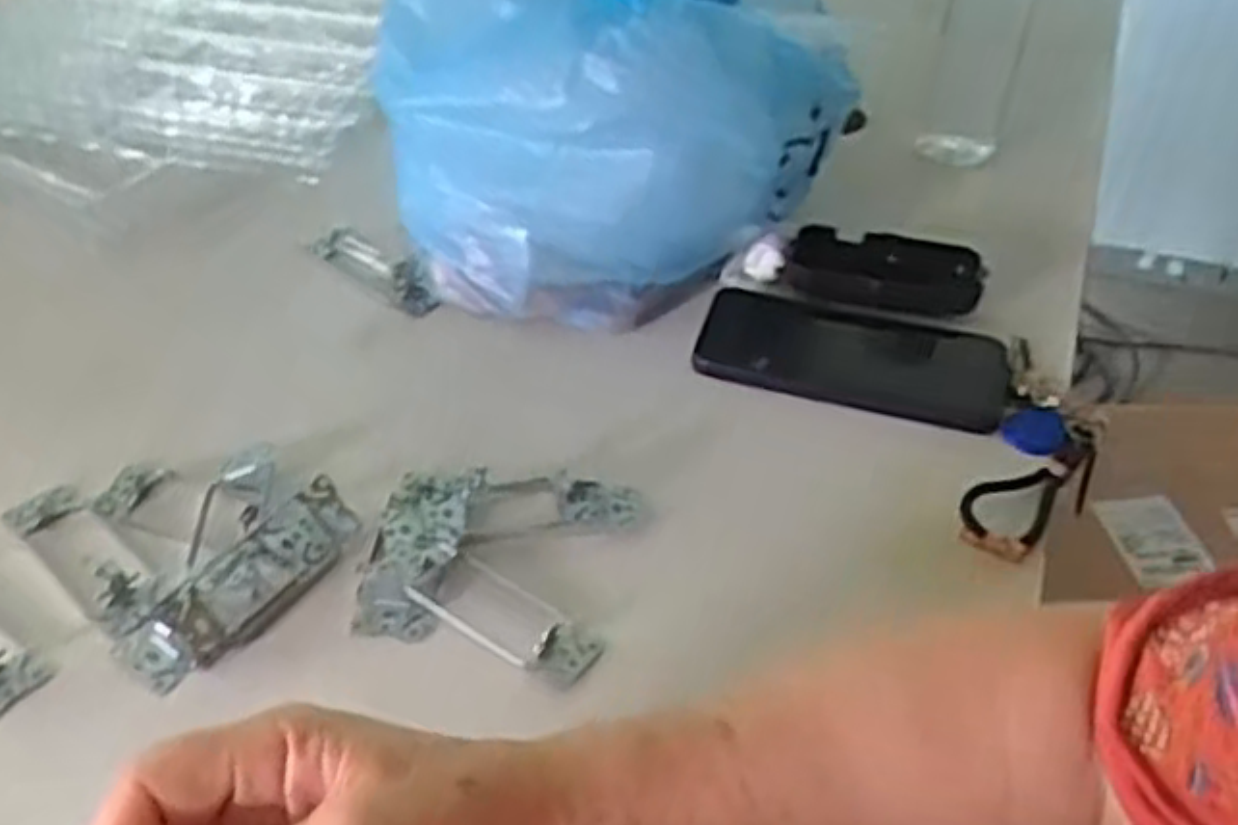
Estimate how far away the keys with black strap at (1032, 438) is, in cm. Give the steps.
Edges: (1027, 342), (963, 538)
Physical span ≈ 10.7 cm
Span in the image = √((1027 - 963)² + (538 - 342)²) = 206 px
Focal length ≈ 1210 px
Depth = focal length × physical span / span in the image = 1210 × 10.7 / 206 = 62.8 cm
